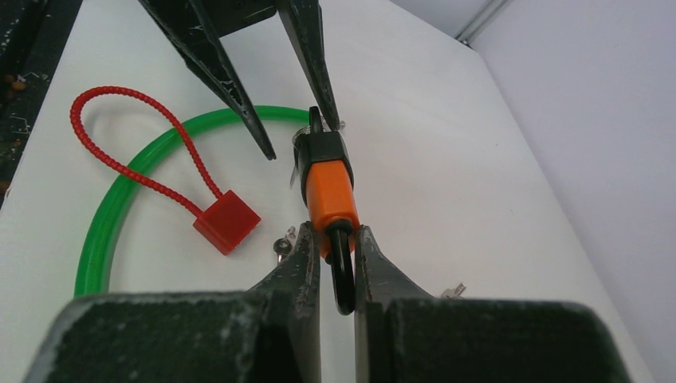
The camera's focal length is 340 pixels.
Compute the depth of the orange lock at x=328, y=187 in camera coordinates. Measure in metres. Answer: approximately 0.135 metres
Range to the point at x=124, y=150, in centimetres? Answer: approximately 23.2 centimetres
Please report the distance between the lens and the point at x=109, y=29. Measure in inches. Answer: approximately 10.8 inches
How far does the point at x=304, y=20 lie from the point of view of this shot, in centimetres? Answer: approximately 15.2 centimetres
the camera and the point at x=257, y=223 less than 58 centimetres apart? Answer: yes
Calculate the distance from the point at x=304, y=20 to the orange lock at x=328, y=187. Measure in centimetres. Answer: approximately 7.7 centimetres
